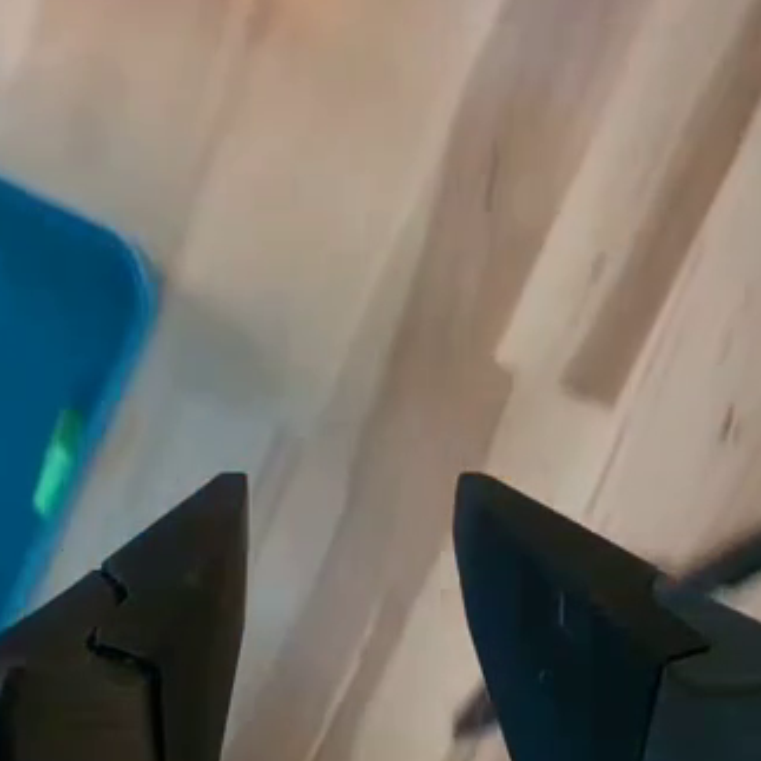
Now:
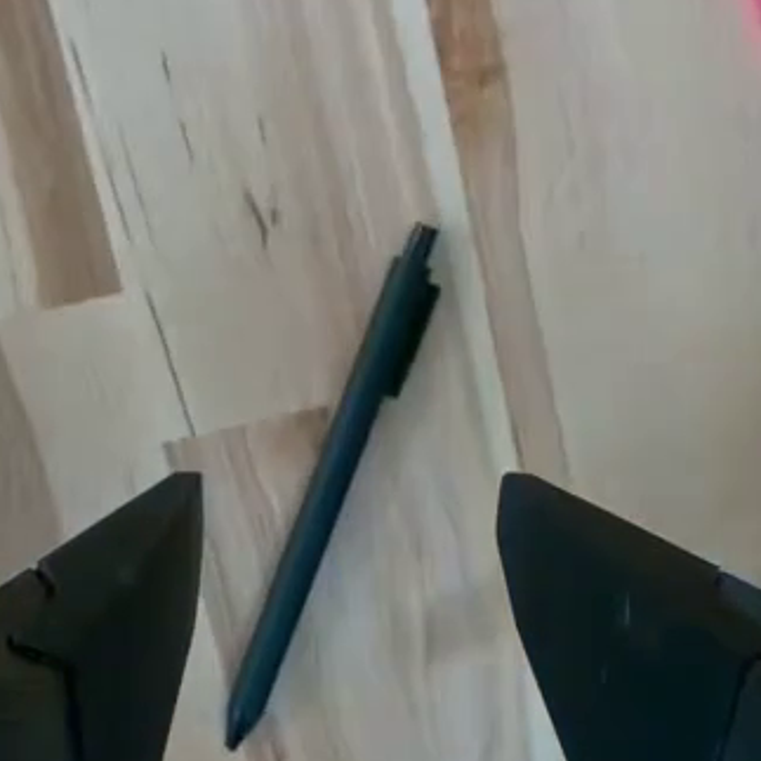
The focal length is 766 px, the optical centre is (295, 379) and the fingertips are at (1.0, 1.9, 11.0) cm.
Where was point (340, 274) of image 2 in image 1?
[748, 491]
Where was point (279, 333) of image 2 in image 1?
[685, 499]
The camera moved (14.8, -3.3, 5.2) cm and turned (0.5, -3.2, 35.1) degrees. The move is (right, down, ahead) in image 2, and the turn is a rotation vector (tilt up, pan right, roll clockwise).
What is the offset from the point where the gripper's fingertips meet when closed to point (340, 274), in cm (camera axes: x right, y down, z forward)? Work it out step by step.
In image 1: (748, 491)
Lens distortion: small
Without the rotation = (748, 491) rotated by (-0.5, 3.2, -35.1) degrees = (789, 197)
Shift in x = 789 − 340 = 449 px
Pixels from centre = 789 − 295 = 494 px
Depth = (focal length × move right − pixels from centre × move ahead) / shift = (766 × 14.8 − 494 × 5.2) / 449 = (11336.8 − 2568.8) / 449 = 8768 / 449 = 19.5 cm
Right of the camera = (x − centre x) × depth / focal length = (340 − 295) × 19.5 / 766 = 1.1 cm
Down from the camera = (y − centre y) × depth / focal length = (274 − 379) × 19.5 / 766 = -2.7 cm
From the fingertips = (right, down, depth) − fingertips = (1.1, -2.7, 19.5) − (1.0, 1.9, 11.0) = (0.1, -4.6, 8.5) cm
Would closing now pinch that exact spot? no
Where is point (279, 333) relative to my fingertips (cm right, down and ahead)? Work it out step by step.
In image 1: (685, 499)
Lens distortion: small
Without the rotation = (685, 499) rotated by (-0.5, 3.2, -35.1) degrees = (738, 242)
Shift in x = 738 − 279 = 459 px
Pixels from centre = 738 − 295 = 443 px
Depth = (focal length × move right − pixels from centre × move ahead) / shift = (766 × 14.8 − 443 × 5.2) / 459 = (11336.8 − 2303.6) / 459 = 9033.2 / 459 = 19.7 cm
Right of the camera = (x − centre x) × depth / focal length = (279 − 295) × 19.7 / 766 = -0.4 cm
Down from the camera = (y − centre y) × depth / focal length = (333 − 379) × 19.7 / 766 = -1.2 cm
From the fingertips = (right, down, depth) − fingertips = (-0.4, -1.2, 19.7) − (1.0, 1.9, 11.0) = (-1.4, -3.1, 8.7) cm
Would closing now pinch that exact spot? no
